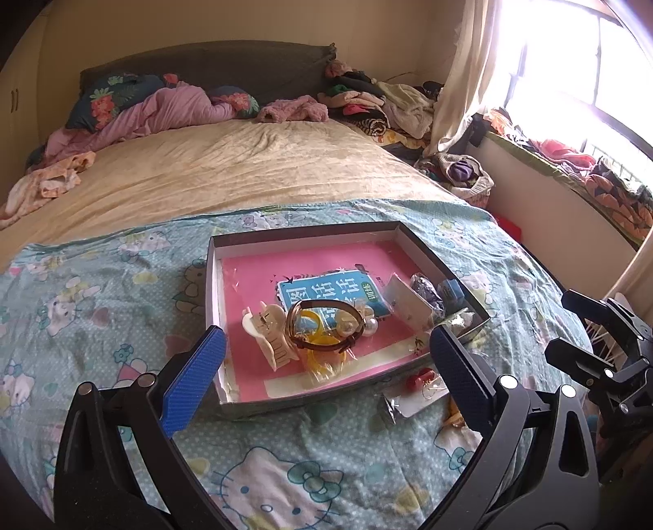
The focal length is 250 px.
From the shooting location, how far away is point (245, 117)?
1244 millimetres

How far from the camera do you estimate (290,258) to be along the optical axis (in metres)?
0.350

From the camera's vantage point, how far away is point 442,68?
5.053ft

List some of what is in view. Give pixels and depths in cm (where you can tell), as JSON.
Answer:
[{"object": "small blue box", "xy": [451, 290], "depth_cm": 27.6}, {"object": "pale blue cartoon-print bedsheet", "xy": [102, 301]}, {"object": "red bead earring card", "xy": [416, 387], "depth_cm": 21.5}, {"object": "blue printed booklet", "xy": [330, 291], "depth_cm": 30.7}, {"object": "brown bangle", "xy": [326, 326]}]

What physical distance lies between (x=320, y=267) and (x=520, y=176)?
1.775 metres

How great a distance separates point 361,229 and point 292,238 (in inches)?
4.44

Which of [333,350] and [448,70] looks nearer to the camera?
[333,350]

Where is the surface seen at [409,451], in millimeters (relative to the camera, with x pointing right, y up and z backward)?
(76, -174, -171)

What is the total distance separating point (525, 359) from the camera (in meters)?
0.246

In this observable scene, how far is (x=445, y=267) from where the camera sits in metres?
0.329

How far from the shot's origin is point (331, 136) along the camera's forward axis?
104.6 cm

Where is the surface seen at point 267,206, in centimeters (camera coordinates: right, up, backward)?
(-10.9, 9.9, -44.9)

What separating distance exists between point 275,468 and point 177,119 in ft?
4.817

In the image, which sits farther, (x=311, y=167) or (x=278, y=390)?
(x=311, y=167)

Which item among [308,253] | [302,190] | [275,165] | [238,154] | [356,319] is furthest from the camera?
[238,154]

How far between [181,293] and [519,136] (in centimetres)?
229.6

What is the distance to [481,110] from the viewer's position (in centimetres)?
144.6

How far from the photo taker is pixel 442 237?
0.471 meters
